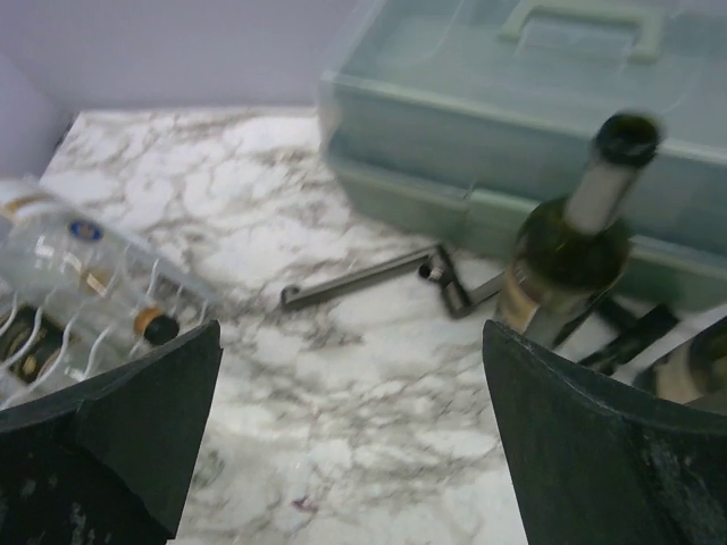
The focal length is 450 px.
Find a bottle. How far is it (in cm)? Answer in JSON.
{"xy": [569, 258], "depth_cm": 28.3}
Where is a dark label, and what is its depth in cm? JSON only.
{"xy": [43, 351], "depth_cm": 43.3}
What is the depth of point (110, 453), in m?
0.09
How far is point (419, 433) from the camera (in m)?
0.44
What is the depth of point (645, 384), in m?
0.39
